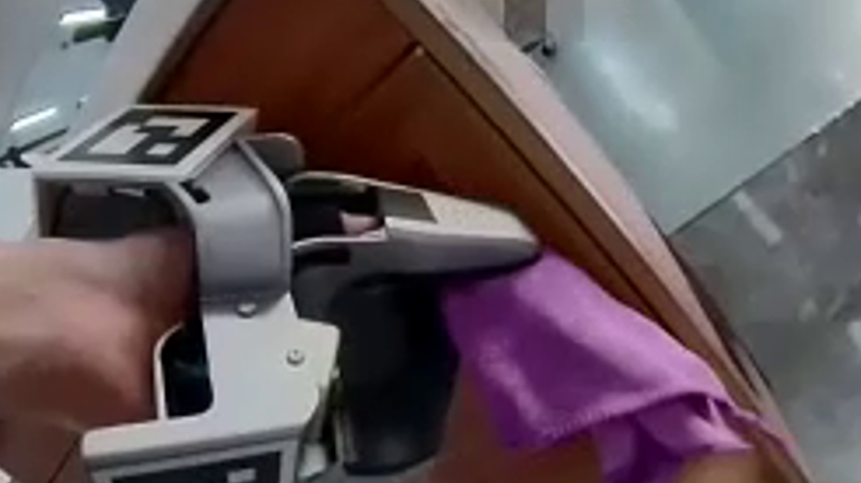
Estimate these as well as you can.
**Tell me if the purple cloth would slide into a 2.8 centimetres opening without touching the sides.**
No

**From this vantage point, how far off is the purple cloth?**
20.7 centimetres

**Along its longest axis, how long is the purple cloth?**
12.2 centimetres

